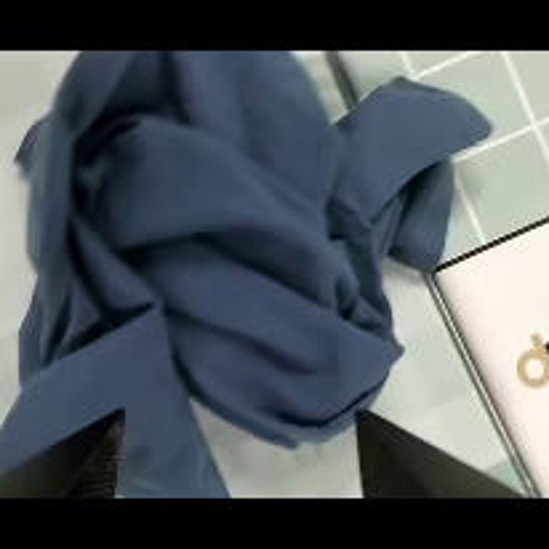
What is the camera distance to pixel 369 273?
32.6 cm

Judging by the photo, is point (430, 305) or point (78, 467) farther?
point (430, 305)

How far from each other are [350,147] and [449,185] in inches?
2.27

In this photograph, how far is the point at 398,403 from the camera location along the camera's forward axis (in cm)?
33.0

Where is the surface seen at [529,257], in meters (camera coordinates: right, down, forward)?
(0.137, -0.009, 0.341)

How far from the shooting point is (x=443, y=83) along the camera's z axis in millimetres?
350

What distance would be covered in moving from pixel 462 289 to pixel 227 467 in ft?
0.522

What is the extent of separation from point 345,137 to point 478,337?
0.128 meters

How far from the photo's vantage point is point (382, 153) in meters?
0.328

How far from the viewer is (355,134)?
32.8cm

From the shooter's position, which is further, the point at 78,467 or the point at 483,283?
the point at 483,283

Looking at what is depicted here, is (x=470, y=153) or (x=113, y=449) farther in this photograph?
(x=470, y=153)

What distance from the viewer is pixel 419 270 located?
33.8 centimetres

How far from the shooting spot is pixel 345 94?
34.6 cm

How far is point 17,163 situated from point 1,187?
0.016 m

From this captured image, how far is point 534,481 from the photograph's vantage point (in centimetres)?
33.0

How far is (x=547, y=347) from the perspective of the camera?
0.337 m

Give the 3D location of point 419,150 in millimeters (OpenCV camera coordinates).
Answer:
(76, -65, 330)

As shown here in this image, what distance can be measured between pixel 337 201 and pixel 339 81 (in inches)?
2.88

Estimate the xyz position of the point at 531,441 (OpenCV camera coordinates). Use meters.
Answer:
(0.136, 0.089, 0.330)
